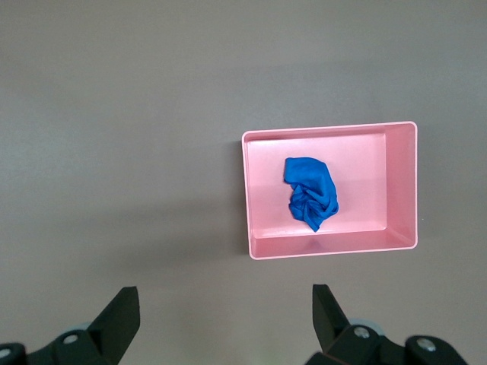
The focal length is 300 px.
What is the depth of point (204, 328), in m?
0.65
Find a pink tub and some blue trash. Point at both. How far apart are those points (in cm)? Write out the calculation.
Pink tub: pixel (399, 190), depth ≈ 58.2 cm
Blue trash: pixel (310, 192), depth ≈ 58.1 cm
Difference across the image ≈ 17.7 cm
Depth difference = 58.2 - 58.1 = 0.1 cm
Distance = sqrt(difference across the image^2 + depth difference^2) = sqrt(17.7^2 + 0.1^2) = 17.7 cm
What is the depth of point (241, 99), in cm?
59.9
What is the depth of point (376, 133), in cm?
60.5
